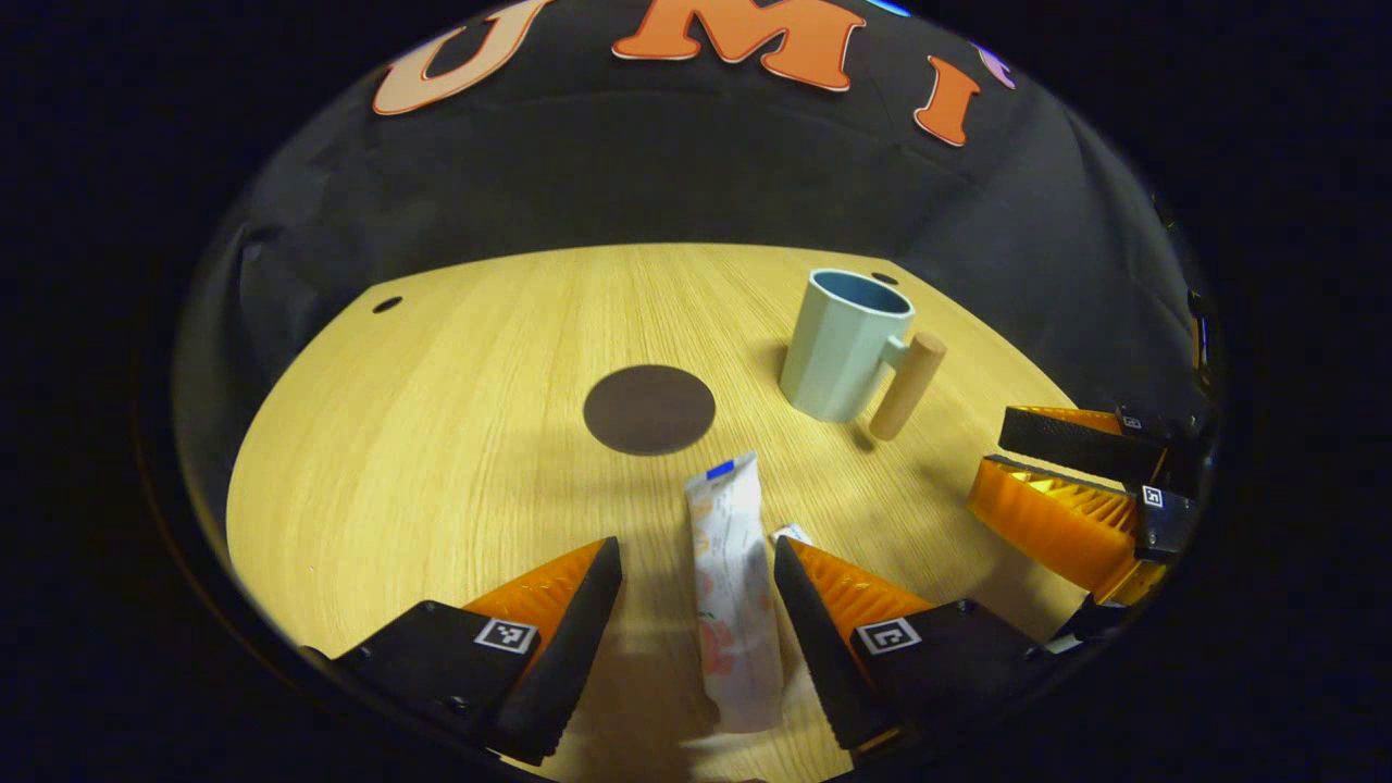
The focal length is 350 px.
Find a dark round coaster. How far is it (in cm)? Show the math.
Pixel: (639, 422)
Edge pixels: (583, 410), (713, 410)
Size in the image = 713 - 583 = 130 px
Actual size ≈ 8.7 cm
Distance from the camera = focal length · actual size / size in the image = 350 · 8.7 / 130 = 23.4 cm
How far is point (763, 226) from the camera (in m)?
0.474
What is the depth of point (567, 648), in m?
0.066
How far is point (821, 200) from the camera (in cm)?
43.7
